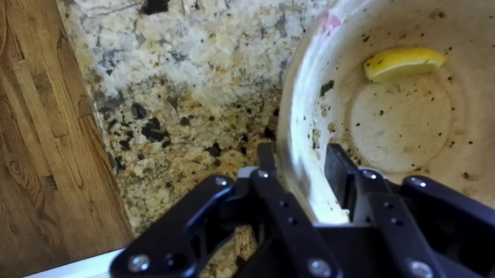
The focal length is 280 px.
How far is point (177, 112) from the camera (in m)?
0.225
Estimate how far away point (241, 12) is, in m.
0.216
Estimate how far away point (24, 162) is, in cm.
115.7
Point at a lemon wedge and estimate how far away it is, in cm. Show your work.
Position in the image: (404, 63)
Opposite edges: (365, 71), (440, 53)
Apparent span = √((440 - 365)² + (71 - 53)²) = 77 px
Physical span ≈ 5.6 cm
Distance from the camera = focal length × physical span / apparent span = 280 × 5.6 / 77 = 20.4 cm
